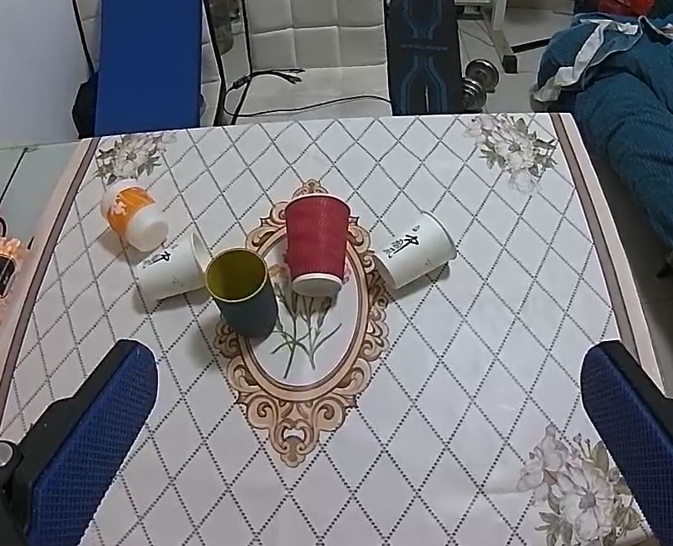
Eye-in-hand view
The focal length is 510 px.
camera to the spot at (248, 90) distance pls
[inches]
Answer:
55.2 inches
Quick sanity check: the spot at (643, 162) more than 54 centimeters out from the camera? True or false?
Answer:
True
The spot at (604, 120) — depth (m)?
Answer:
1.488 meters
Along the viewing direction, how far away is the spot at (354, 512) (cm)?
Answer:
52.0 centimeters
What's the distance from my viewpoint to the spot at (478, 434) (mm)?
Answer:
556 millimeters
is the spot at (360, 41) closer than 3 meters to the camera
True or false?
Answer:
True
